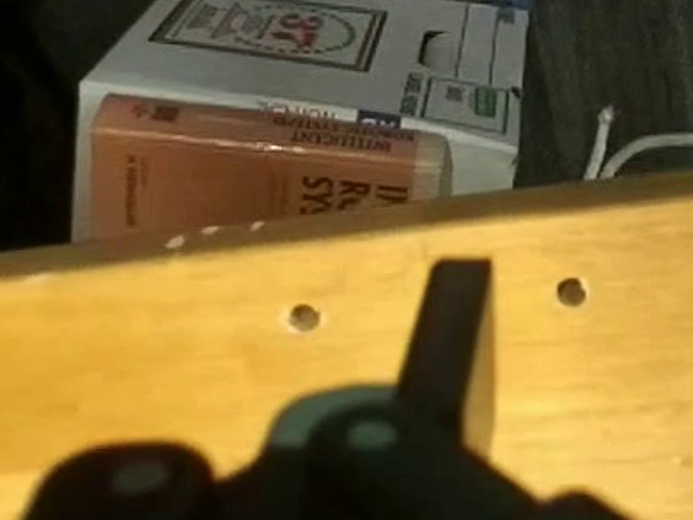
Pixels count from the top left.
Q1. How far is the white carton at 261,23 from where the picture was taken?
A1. 118.4 cm.

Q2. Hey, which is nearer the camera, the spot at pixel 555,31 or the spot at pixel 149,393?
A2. The spot at pixel 149,393.

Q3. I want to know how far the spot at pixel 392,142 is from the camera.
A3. 101.8 cm.

